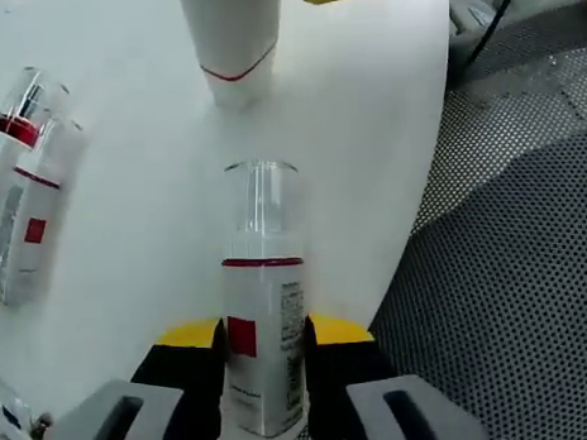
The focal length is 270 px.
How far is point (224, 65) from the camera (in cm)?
10.0
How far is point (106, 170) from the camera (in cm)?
13.6
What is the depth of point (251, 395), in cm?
8.7
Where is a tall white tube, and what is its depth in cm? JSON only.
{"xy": [228, 0], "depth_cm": 6.8}
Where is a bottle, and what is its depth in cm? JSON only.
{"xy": [262, 266], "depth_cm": 9.7}
